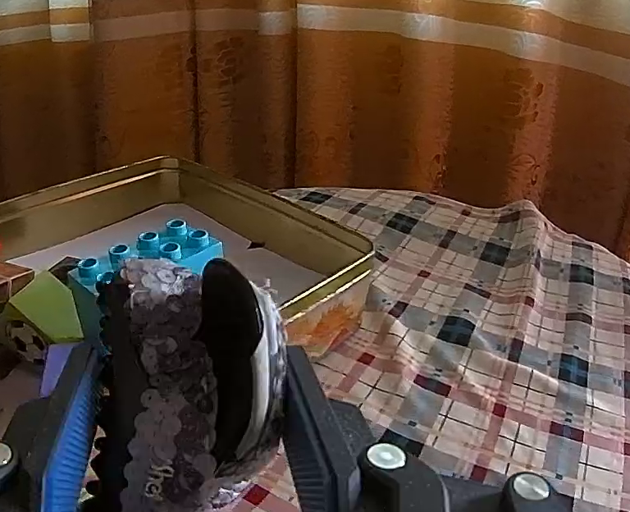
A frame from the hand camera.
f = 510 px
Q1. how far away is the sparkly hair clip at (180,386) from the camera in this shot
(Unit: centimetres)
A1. Maybe 10.5 cm.

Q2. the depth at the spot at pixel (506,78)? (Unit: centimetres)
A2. I'd say 59.3 cm.

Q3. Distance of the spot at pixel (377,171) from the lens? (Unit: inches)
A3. Looks like 28.7 in.

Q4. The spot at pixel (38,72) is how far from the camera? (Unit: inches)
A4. Approximately 33.4 in.

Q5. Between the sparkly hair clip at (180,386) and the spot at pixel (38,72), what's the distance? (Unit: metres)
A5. Just about 0.988 m.

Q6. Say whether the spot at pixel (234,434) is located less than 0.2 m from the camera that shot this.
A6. yep

